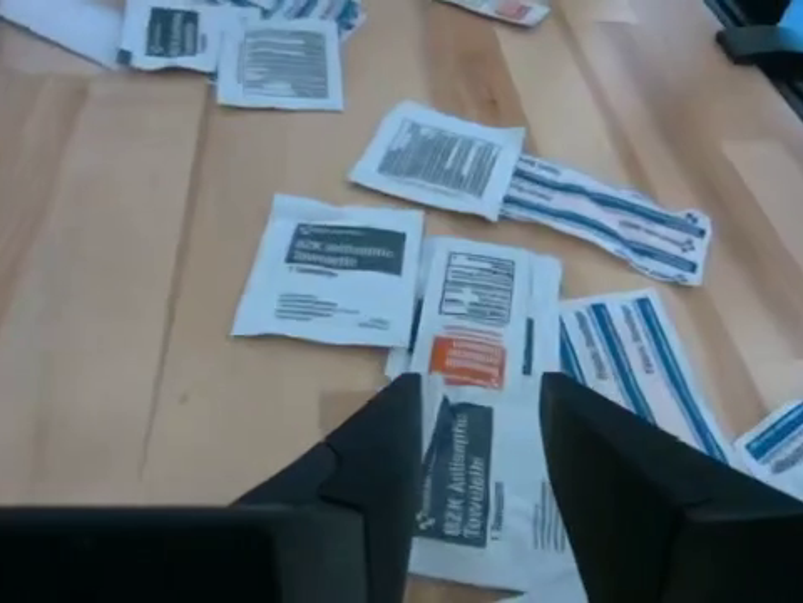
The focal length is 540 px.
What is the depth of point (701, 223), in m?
0.203
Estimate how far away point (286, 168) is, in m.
0.198
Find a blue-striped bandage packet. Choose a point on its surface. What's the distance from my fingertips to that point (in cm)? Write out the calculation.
Where the fingertips would meet: pixel (485, 401), depth ≈ 11.0 cm
Blue-striped bandage packet: pixel (656, 237), depth ≈ 19.7 cm
Ahead = object depth - fingertip depth = 19.7 - 11.0 = 8.7 cm
Right of the fingertips ≈ 7.1 cm
Down from the fingertips ≈ -4.4 cm
Total distance = √(ahead² + right² + down²) = √(8.7² + 7.1² + (-4.4)²) = 12.1 cm
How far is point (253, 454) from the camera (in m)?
0.137
